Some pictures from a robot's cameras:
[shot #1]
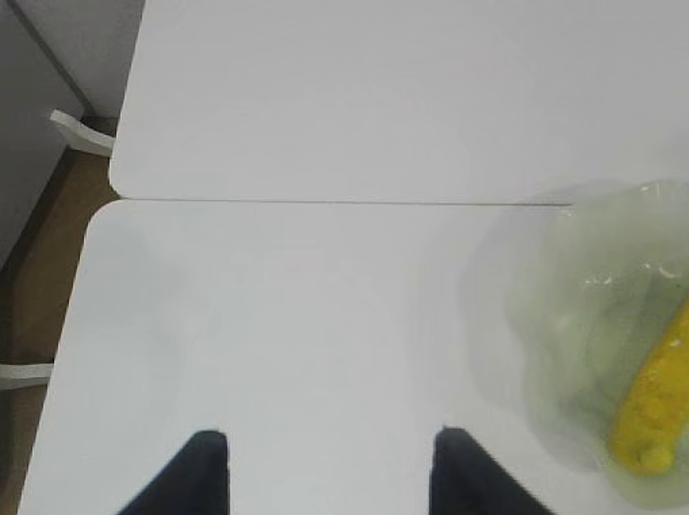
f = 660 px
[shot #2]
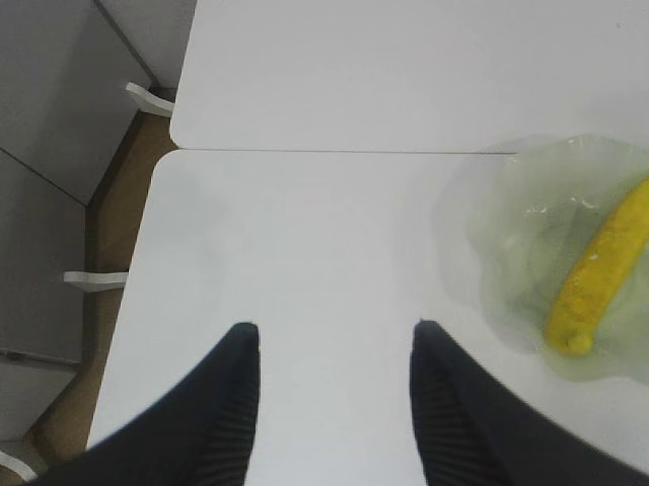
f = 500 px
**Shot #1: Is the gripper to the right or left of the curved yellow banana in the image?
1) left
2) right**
1) left

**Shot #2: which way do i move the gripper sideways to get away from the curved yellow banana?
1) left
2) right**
1) left

